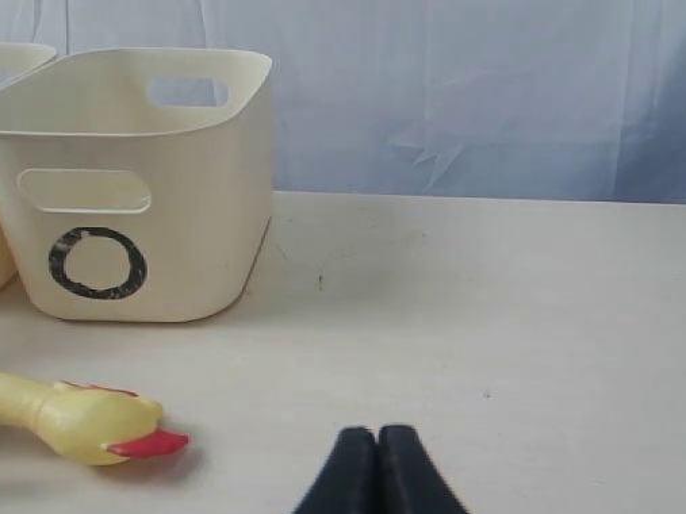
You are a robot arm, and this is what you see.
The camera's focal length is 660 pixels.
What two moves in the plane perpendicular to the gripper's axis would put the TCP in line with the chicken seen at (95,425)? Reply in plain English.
Aligning the claw with the chicken seen at (95,425) in the tool frame takes 14.3 cm to the left and 11.3 cm down.
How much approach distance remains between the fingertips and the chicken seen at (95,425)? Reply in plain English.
Roughly 20.3 cm ahead of the tips.
